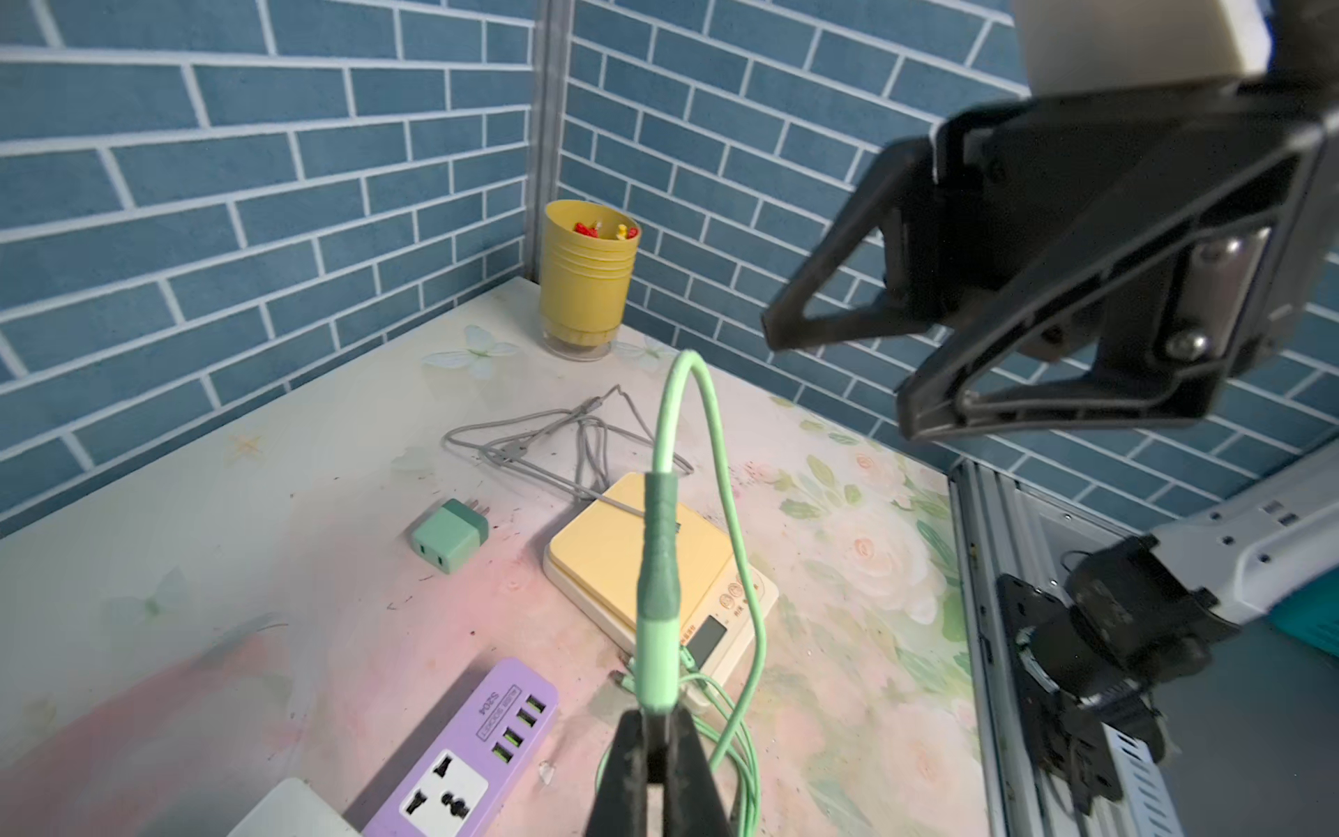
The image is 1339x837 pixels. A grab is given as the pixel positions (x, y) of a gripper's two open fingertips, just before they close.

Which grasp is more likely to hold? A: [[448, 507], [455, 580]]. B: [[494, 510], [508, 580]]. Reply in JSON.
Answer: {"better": "A", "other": "slips"}

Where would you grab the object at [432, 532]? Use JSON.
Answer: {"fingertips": [[406, 580], [490, 507]]}

